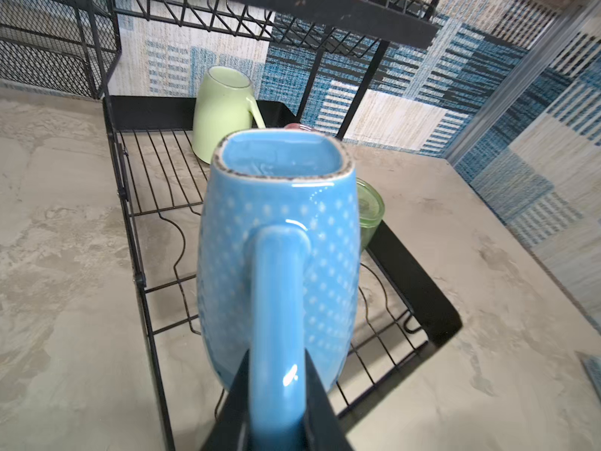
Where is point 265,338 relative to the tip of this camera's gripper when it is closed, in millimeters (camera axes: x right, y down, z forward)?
(0, -23, -35)

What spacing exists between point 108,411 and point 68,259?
0.469 feet

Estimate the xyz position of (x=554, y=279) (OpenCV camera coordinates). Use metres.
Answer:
(0.518, 0.103, 0.571)

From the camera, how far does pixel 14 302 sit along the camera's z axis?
0.201 metres

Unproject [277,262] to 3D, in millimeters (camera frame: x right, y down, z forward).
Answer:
(-6, 9, 65)

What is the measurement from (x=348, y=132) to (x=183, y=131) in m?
0.374

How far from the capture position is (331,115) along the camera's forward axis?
564mm

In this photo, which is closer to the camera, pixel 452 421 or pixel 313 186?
pixel 313 186

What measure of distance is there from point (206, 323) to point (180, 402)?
17.2 cm

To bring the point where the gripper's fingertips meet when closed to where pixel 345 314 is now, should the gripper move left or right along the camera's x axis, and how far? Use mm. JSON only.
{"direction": "right", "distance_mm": 24}

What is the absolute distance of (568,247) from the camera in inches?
21.76

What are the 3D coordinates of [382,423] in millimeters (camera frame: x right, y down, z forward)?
(78, 179, 257)

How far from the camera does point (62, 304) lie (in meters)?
0.213

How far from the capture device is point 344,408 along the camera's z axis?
0.249 m

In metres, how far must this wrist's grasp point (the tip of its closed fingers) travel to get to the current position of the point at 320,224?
0.055

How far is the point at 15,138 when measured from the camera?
296mm

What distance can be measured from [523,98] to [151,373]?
84.3 cm

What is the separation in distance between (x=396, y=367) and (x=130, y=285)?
297 mm

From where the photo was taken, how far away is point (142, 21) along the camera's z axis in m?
0.344

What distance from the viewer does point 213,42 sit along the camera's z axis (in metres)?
0.395

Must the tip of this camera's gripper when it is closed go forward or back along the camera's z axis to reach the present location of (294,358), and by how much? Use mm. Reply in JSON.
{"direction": "back", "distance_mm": 36}

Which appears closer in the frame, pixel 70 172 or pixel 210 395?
pixel 210 395

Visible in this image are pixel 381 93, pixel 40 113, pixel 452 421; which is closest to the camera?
pixel 452 421

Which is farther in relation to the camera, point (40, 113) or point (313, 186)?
point (40, 113)

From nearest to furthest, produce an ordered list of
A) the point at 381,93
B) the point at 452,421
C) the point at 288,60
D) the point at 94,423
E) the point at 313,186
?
the point at 313,186, the point at 94,423, the point at 452,421, the point at 288,60, the point at 381,93

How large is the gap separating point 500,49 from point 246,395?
767 millimetres

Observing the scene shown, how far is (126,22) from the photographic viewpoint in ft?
1.106
